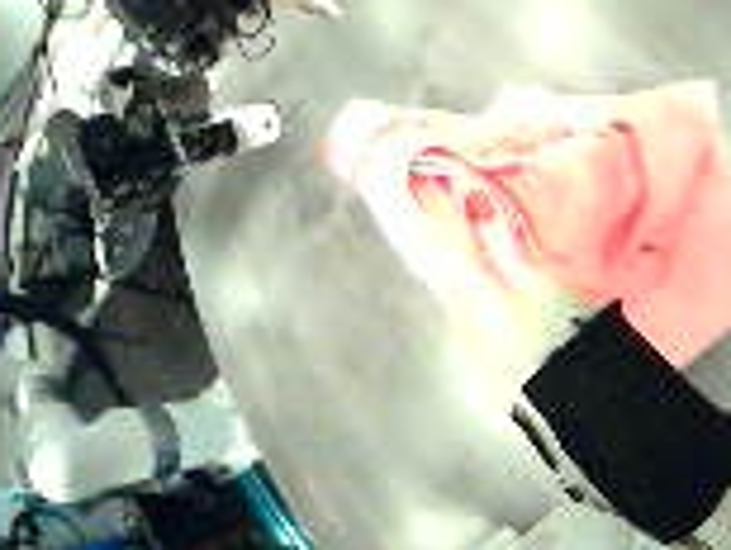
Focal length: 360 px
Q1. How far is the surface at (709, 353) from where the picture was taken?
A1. 0.197 meters

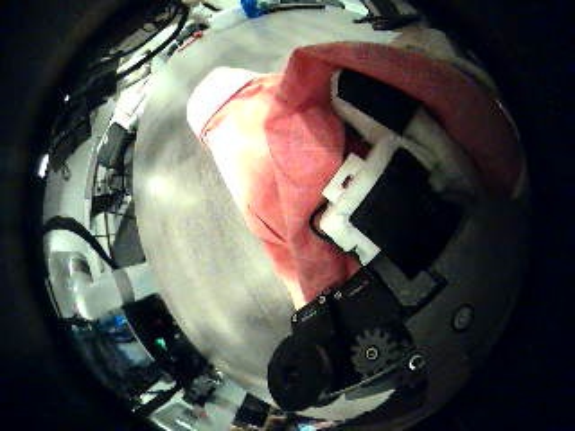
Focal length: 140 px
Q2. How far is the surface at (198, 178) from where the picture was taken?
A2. 0.174 meters

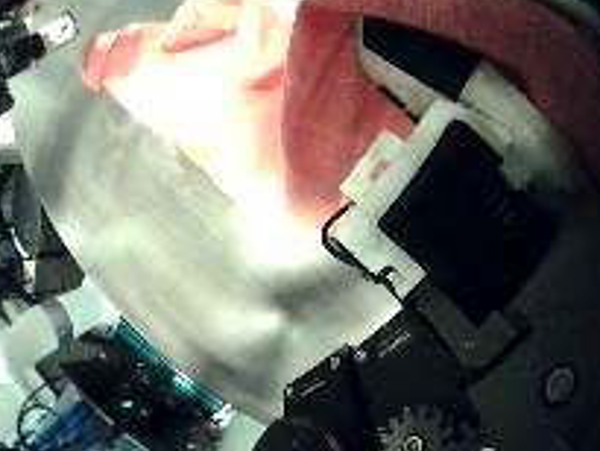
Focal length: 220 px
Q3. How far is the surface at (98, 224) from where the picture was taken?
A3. 0.257 meters

